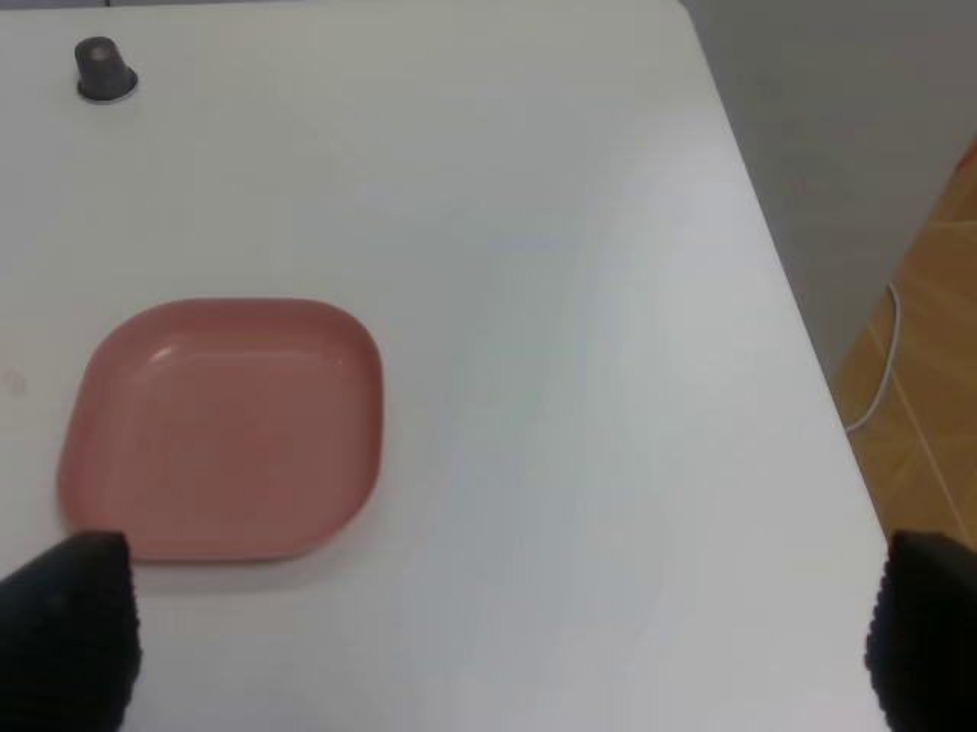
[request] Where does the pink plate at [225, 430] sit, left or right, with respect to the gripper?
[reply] Left
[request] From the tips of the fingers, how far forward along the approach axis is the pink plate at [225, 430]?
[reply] Around 28 centimeters
